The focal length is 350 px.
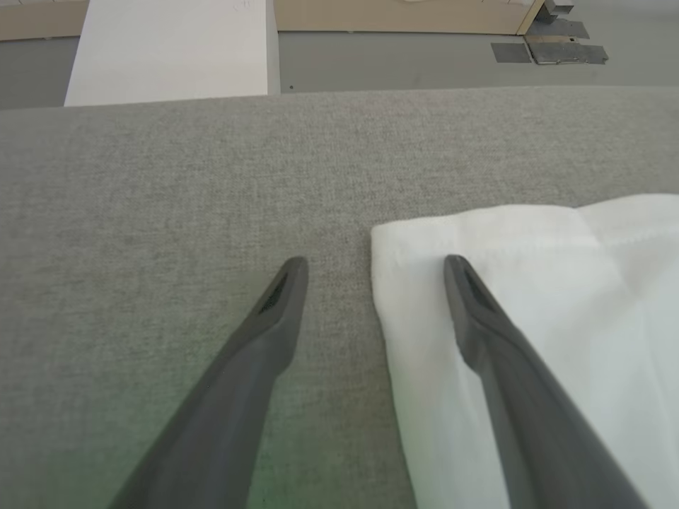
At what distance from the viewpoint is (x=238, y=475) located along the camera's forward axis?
0.217 feet

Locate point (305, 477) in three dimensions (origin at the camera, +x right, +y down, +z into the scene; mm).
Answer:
(-9, 57, 91)

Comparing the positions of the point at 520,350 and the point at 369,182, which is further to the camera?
the point at 369,182

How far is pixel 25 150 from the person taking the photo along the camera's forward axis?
121mm

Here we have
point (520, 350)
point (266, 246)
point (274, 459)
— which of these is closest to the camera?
point (520, 350)

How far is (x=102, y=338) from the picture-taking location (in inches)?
3.89

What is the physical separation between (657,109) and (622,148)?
1.60 inches

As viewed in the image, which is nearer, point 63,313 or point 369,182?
point 63,313

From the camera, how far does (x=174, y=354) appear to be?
3.86 inches

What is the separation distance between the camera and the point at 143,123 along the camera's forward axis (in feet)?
0.424

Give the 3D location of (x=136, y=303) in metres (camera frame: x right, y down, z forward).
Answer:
(-0.059, 0.014, 0.104)

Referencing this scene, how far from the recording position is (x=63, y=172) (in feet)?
0.391

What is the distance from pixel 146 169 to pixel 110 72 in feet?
1.190

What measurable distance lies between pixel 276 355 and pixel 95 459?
0.053 m

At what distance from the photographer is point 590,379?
9.1 cm

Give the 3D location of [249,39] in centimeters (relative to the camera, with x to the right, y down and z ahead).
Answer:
(-10.5, -25.1, 39.9)

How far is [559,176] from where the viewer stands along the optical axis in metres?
0.129

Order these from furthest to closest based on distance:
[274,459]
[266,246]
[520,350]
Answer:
[266,246] > [274,459] > [520,350]

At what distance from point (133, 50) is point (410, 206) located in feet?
1.419

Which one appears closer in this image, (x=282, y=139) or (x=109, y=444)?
(x=109, y=444)

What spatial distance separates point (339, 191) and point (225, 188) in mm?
39

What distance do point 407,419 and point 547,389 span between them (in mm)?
42

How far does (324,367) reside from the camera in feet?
0.329
